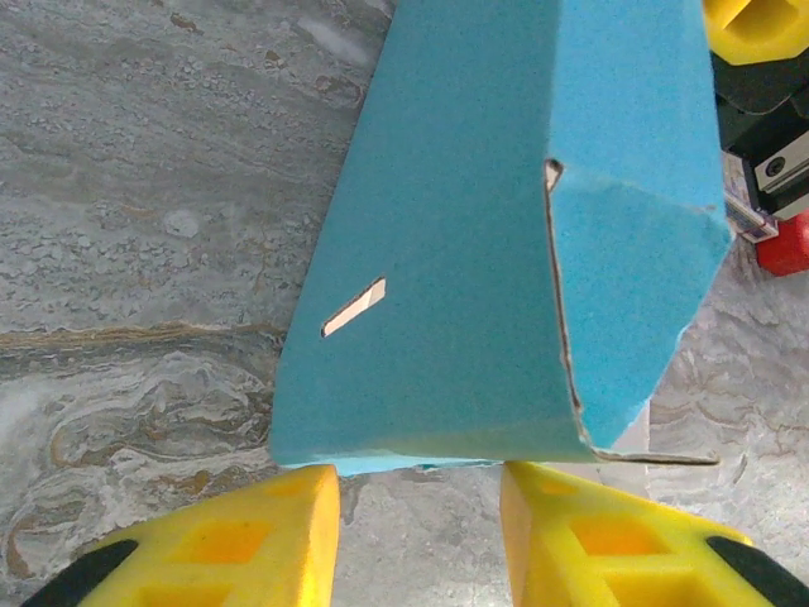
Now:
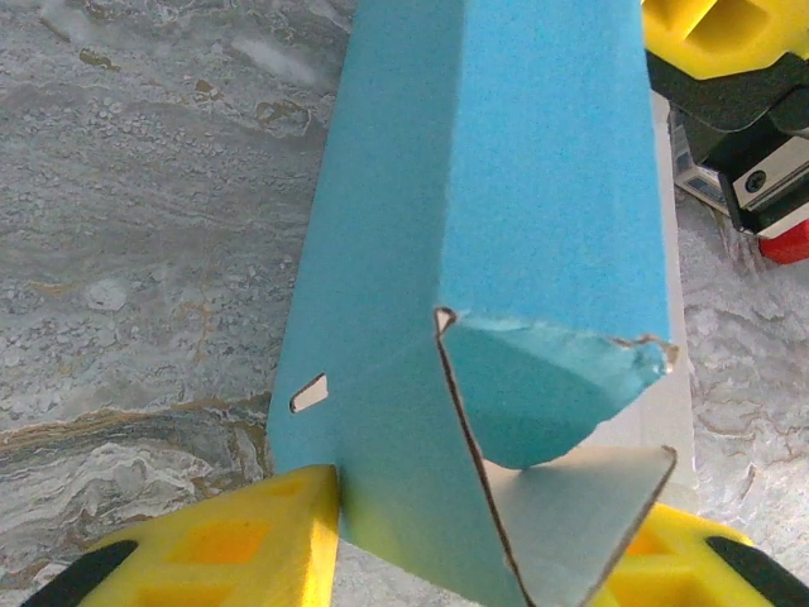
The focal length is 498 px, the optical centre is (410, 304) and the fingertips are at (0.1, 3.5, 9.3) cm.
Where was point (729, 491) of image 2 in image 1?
[723, 475]
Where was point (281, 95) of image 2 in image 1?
[337, 71]
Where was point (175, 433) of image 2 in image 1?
[234, 350]
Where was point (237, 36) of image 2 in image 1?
[302, 16]
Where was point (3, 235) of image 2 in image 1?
[99, 162]
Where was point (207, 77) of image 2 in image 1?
[276, 49]
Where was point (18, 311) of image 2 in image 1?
[108, 227]
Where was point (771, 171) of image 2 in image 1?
[790, 157]
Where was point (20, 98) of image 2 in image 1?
[120, 48]
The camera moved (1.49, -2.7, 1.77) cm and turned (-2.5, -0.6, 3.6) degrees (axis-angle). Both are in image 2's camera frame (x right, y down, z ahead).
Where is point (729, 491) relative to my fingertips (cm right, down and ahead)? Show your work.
In image 1: (723, 475)
Lens distortion: small
Corrected for the turn = (723, 475) rotated by (2.5, 0.6, -3.6) degrees = (736, 432)
Parallax in y = 432 - 491 = -59 px
Pixels from centre = 432 - 304 = 128 px
Depth = (focal length × move down - pixels from centre × move ahead) / parallax = (498 × (-2.7) - 128 × 1.77) / (-59) = (-1344.6 - 226.56) / (-59) = -1571.16 / (-59) = 26.6 cm
Right of the camera ≈ 17.3 cm
Down from the camera ≈ 10.1 cm
Offset = (right, down, depth) - fingertips = (17.3, 10.1, 26.6) - (0.1, 3.5, 9.3) = (17.2, 6.6, 17.3) cm
Between the fingers? no
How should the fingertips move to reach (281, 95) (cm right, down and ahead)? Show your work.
In image 1: (337, 71)
Lens distortion: small
Corrected for the turn = (337, 71) rotated by (2.5, 0.6, -3.6) degrees = (325, 49)
Parallax in y = 49 - 95 = -46 px
Pixels from centre = 49 - 304 = -255 px
Depth = (focal length × move down - pixels from centre × move ahead) / parallax = (498 × (-2.7) - (-255) × 1.77) / (-46) = (-1344.6 - (-451.35)) / (-46) = -893.25 / (-46) = 19.4 cm
Right of the camera = (x - centre x) × depth / focal length = (281 - 410) × 19.4 / 498 = -5.0 cm
Down from the camera = (y - centre y) × depth / focal length = (95 - 304) × 19.4 / 498 = -8.1 cm
Offset = (right, down, depth) - fingertips = (-5.0, -8.1, 19.4) - (0.1, 3.5, 9.3) = (-5.1, -11.6, 10.1) cm
Between the fingers? no
